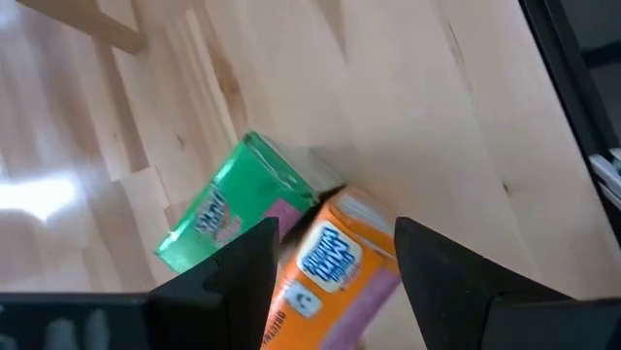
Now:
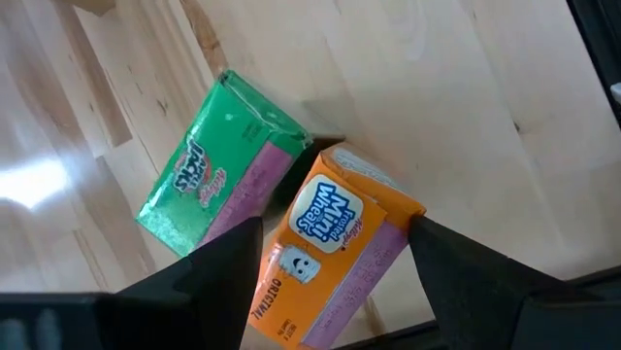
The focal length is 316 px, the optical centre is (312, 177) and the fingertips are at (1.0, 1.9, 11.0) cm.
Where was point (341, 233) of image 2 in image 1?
[341, 275]
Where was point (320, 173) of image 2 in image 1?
[326, 219]
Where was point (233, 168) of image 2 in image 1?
[248, 217]
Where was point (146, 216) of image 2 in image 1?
[165, 250]
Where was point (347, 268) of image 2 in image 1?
[345, 307]
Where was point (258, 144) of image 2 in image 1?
[272, 199]
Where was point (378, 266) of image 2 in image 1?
[373, 307]
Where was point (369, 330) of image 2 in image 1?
out of view
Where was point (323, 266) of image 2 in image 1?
[323, 304]
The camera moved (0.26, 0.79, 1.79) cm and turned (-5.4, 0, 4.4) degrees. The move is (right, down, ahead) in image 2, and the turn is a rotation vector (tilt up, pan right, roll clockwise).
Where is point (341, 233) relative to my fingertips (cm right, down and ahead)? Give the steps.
Same point in image 1: (341, 275)
Lens distortion: small
Corrected for the turn = (341, 275) rotated by (5.4, 0, -4.4) degrees = (346, 241)
Shift in y = 241 - 233 = 8 px, too small to triangulate
Depth ≈ 10.4 cm
Right of the camera = (x - centre x) × depth / focal length = (341 - 312) × 10.4 / 316 = 1.0 cm
Down from the camera = (y - centre y) × depth / focal length = (233 - 177) × 10.4 / 316 = 1.8 cm
Offset = (right, down, depth) - fingertips = (1.0, 1.8, 10.4) - (1.0, 1.9, 11.0) = (0.0, -0.1, -0.6) cm
Between the fingers? yes
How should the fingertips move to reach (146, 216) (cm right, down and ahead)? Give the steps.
Same point in image 1: (165, 250)
Lens distortion: small
Corrected for the turn = (165, 250) rotated by (5.4, 0, -4.4) degrees = (173, 230)
Shift in x = 173 - 146 = 27 px
Pixels from centre = 173 - 312 = -139 px
Depth = (focal length × move right - pixels from centre × move ahead) / shift = (316 × 0.26 - (-139) × 1.79) / 27 = (82.16 - (-248.81)) / 27 = 330.97 / 27 = 12.3 cm
Right of the camera = (x - centre x) × depth / focal length = (146 - 312) × 12.3 / 316 = -6.5 cm
Down from the camera = (y - centre y) × depth / focal length = (216 - 177) × 12.3 / 316 = 1.5 cm
Offset = (right, down, depth) - fingertips = (-6.5, 1.5, 12.3) - (1.0, 1.9, 11.0) = (-7.5, -0.4, 1.3) cm
Between the fingers? no
